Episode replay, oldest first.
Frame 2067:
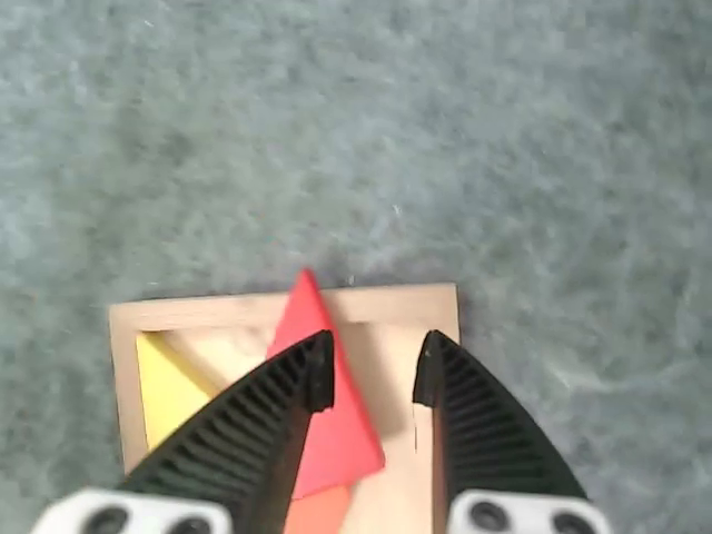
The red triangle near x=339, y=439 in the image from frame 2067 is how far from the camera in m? 0.167 meters
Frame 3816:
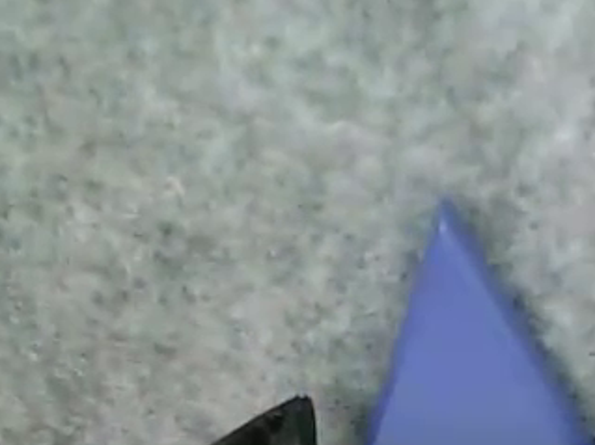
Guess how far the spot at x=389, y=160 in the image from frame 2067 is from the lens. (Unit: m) 0.170 meters
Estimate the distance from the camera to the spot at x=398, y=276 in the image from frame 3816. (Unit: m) 0.110 meters
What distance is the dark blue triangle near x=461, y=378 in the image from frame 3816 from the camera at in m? 0.103 meters
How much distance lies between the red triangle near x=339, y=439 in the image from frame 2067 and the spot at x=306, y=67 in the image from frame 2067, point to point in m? 0.125 meters
